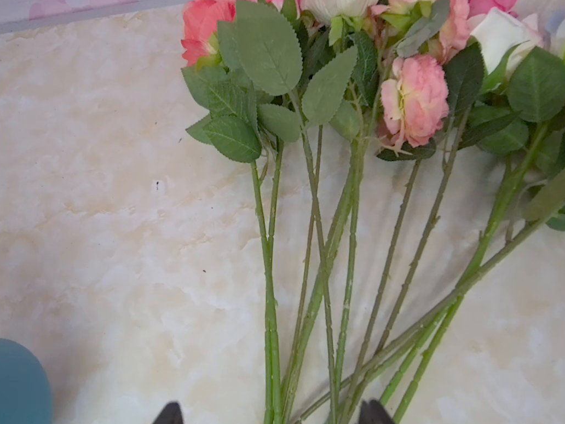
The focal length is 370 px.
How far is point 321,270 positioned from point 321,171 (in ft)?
0.326

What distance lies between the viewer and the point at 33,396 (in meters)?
0.228

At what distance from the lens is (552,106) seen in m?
0.289

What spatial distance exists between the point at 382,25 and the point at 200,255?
0.252 metres

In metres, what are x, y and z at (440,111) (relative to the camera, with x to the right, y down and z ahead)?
(0.125, -0.074, 0.297)

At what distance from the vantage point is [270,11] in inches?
10.18

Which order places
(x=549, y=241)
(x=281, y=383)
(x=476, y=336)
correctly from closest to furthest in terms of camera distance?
(x=281, y=383), (x=476, y=336), (x=549, y=241)

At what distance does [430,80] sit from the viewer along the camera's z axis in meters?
0.284

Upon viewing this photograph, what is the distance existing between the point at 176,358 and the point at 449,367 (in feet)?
0.686

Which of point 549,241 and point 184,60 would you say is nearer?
point 549,241

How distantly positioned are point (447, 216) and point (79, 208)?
33.2 cm

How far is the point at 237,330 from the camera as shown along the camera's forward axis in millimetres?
296

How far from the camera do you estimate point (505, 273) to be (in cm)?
29.9

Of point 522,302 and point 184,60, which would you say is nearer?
point 522,302

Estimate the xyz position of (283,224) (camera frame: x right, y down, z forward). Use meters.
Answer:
(0.000, 0.010, 0.324)

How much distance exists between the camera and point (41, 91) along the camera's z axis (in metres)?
0.391

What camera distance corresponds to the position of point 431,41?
0.297 metres

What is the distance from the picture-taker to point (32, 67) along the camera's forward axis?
404mm

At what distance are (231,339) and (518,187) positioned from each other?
0.246 metres

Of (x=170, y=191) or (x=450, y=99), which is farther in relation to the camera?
(x=170, y=191)

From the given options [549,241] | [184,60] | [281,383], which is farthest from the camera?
[184,60]

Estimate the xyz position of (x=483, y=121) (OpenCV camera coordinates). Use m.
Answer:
(0.168, -0.071, 0.315)

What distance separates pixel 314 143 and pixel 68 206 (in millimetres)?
240
